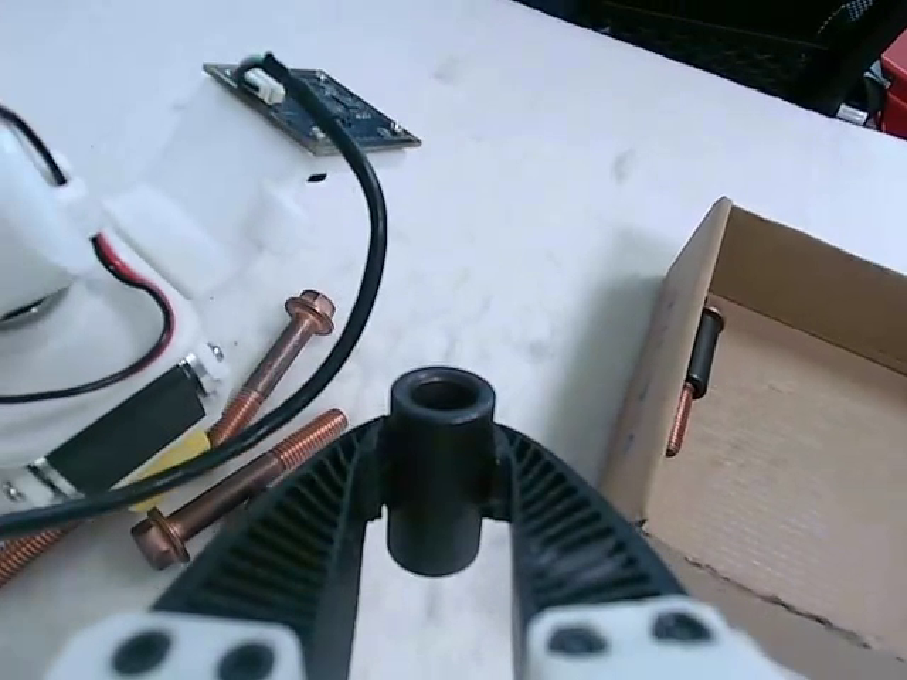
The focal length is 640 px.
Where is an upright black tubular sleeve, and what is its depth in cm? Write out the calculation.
Pixel: (441, 475)
Edges: (437, 367), (437, 575)
Size in the image = 575 - 367 = 208 px
True size ≈ 4.2 cm
Distance = focal length × true size / size in the image = 640 × 4.2 / 208 = 12.9 cm
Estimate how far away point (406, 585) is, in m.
0.209
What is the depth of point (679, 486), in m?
0.243
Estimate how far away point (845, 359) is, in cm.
29.0
